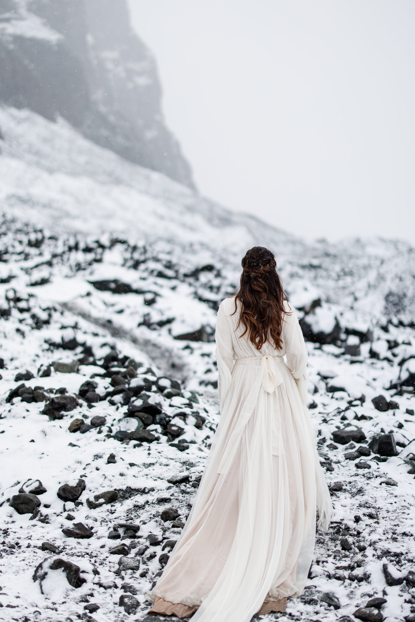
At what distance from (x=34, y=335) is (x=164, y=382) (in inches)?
106

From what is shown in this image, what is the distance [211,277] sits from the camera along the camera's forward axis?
11334mm

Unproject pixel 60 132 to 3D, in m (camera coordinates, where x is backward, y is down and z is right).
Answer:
(-23.95, -9.34, -7.73)

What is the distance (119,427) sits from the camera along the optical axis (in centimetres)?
438

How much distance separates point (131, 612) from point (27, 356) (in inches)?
183

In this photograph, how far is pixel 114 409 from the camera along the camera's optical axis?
4746 mm

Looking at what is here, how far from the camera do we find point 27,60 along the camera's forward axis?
2550 cm

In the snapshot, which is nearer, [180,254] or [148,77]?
[180,254]

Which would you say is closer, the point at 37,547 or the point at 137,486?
the point at 37,547

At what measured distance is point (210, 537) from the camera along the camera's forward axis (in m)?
2.52

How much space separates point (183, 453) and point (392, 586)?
2118mm

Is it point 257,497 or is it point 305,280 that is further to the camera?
point 305,280

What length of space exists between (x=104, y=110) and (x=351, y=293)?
2336 centimetres

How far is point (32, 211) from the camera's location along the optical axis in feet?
48.7

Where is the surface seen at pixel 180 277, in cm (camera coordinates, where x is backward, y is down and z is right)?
(-1097, -80, -65)

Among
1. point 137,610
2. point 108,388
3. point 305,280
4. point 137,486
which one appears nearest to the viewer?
point 137,610

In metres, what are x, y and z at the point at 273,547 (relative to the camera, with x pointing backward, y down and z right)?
(-2.40, 1.23, 0.35)

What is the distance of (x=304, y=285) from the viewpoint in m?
9.38

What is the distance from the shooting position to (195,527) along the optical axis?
258 centimetres

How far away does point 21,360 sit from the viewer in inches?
245

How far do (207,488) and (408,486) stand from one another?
1.67 metres

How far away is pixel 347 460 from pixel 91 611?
2.47 m

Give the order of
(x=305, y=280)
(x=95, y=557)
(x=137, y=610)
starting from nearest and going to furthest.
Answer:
(x=137, y=610) < (x=95, y=557) < (x=305, y=280)
